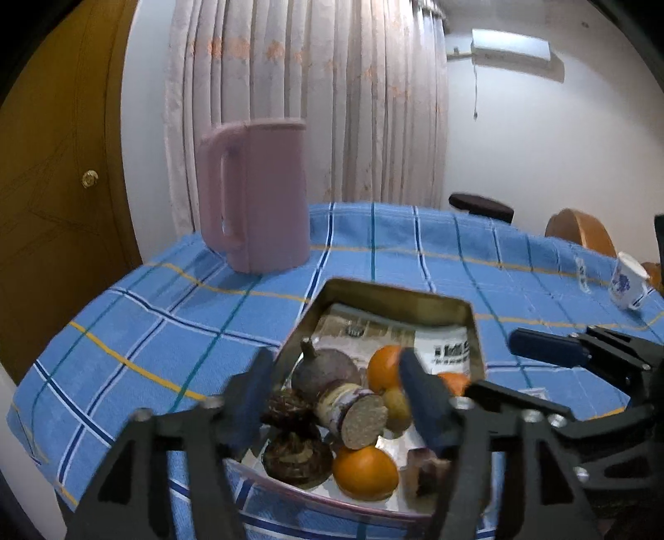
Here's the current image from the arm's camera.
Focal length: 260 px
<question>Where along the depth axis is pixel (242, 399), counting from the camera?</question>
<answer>7.7cm</answer>
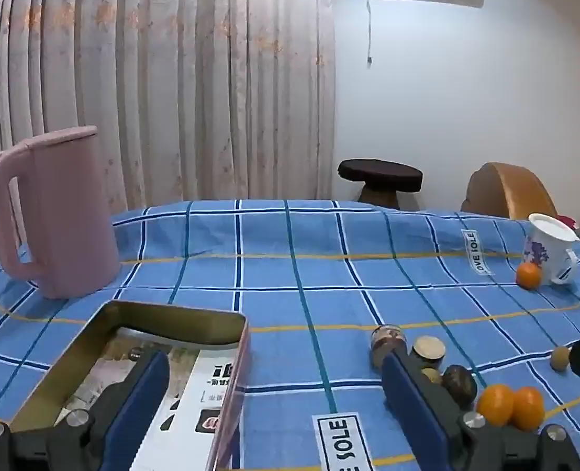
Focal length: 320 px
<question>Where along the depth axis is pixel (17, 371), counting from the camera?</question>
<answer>21.6cm</answer>
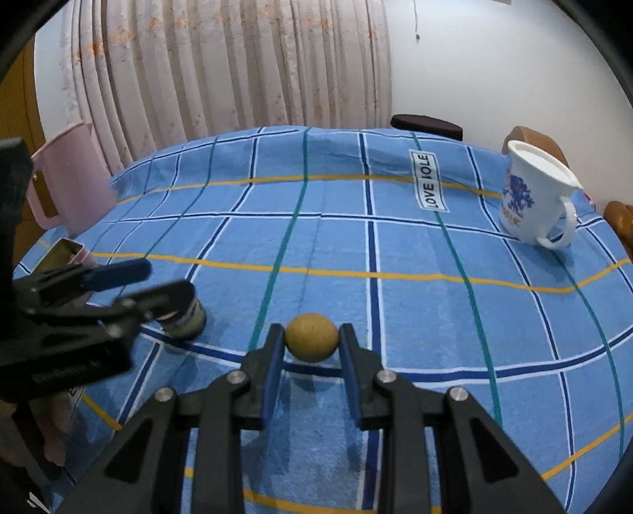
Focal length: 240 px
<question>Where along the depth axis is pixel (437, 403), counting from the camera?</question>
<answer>6.5cm</answer>
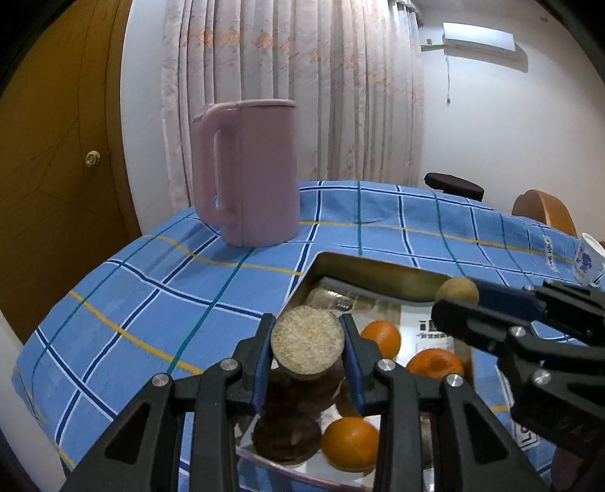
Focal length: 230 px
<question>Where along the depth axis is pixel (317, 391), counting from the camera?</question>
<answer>15.1cm</answer>
